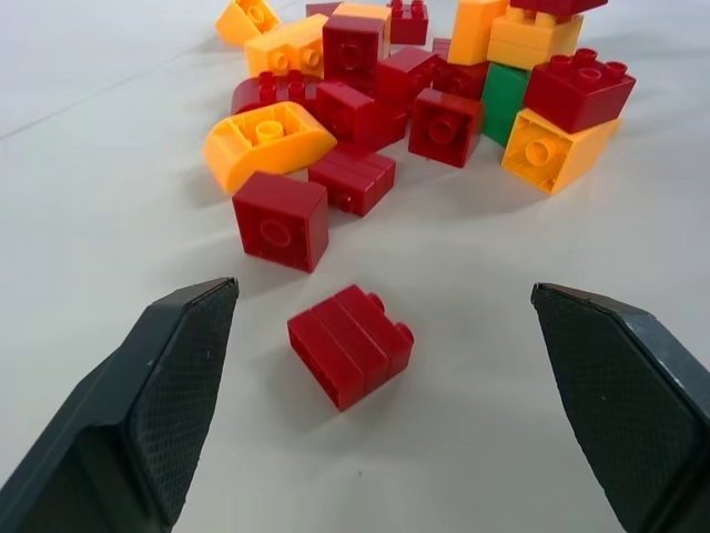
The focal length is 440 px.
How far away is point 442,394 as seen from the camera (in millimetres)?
129

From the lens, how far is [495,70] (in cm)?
20.8

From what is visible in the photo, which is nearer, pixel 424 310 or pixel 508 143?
pixel 424 310

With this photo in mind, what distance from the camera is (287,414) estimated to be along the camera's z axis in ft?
0.418

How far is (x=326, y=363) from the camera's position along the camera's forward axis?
122mm

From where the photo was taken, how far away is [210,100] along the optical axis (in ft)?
0.839

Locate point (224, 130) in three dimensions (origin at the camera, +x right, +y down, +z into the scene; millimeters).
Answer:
(-56, -59, 187)

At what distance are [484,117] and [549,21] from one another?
0.154 feet

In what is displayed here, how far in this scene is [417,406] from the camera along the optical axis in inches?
5.02

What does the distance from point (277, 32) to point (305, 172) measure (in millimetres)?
98

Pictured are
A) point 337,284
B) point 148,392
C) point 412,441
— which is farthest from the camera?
point 337,284

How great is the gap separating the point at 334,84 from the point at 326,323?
0.406 feet

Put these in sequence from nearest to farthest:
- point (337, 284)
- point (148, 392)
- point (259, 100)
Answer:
point (148, 392), point (337, 284), point (259, 100)

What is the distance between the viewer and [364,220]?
0.185 metres

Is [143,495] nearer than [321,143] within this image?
Yes

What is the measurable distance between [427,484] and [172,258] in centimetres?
12.4

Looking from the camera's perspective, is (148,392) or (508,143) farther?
(508,143)

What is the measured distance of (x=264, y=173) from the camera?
6.17 inches

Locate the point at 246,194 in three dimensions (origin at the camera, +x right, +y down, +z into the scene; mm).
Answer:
(-37, -25, 149)

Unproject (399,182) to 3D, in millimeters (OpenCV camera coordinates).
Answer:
(21, -40, 203)

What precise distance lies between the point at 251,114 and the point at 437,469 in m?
0.158

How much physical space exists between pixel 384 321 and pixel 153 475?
81mm

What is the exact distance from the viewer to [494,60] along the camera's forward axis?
0.207m
